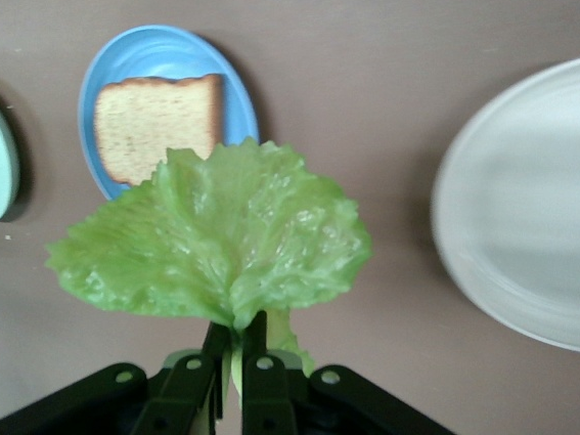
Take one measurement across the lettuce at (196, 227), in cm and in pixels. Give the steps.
Actual span ≈ 9.3 cm
Opposite edges: (107, 202), (356, 272)
Span in pixels = √((356 − 107)² + (272 − 202)²) = 259 px
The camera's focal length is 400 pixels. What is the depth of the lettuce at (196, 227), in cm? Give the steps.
Depth = focal length × actual span / span in pixels = 400 × 9.3 / 259 = 14.4 cm
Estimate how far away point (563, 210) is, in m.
0.27
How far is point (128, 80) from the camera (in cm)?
36.1
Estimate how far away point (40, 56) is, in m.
0.43
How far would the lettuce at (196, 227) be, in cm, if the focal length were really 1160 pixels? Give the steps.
Depth = focal length × actual span / span in pixels = 1160 × 9.3 / 259 = 41.7 cm
